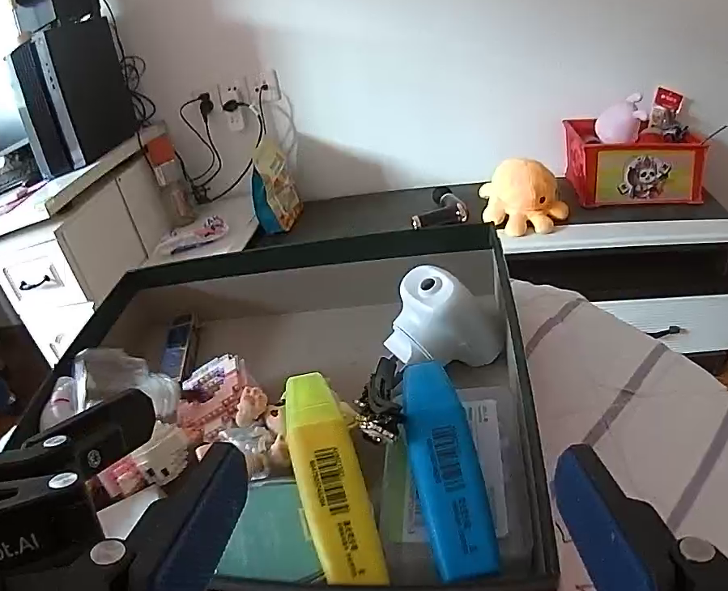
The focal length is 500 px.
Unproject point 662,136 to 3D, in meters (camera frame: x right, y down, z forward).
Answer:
(0.717, -0.400, 1.015)

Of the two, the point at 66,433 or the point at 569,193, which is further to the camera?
the point at 569,193

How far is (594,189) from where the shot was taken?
1.052 meters

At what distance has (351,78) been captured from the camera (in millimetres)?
1196

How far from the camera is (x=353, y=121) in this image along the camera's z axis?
1262 mm

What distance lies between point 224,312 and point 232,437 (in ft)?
0.530

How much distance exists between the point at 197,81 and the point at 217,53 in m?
0.100

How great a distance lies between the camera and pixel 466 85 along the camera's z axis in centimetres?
116.6

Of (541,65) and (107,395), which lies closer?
(107,395)

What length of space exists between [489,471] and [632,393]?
10.9 centimetres

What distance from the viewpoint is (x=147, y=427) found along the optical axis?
149 millimetres

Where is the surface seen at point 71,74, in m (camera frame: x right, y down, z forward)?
(-0.714, -0.542, 0.975)

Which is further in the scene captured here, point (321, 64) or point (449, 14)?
point (321, 64)

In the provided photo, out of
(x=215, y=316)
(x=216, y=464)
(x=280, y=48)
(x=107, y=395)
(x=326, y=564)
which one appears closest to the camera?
(x=216, y=464)

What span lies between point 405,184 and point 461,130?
0.216 m

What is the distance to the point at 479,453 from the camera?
0.636 feet

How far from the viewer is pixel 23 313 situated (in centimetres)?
106.8

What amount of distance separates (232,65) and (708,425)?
4.350ft

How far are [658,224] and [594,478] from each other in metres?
1.091

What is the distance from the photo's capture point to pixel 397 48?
1.140 metres

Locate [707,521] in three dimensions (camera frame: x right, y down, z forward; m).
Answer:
(0.150, 0.098, 0.165)

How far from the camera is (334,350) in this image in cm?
32.0

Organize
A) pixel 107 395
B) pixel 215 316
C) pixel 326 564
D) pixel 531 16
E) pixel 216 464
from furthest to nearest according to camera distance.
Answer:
pixel 531 16 → pixel 215 316 → pixel 107 395 → pixel 326 564 → pixel 216 464
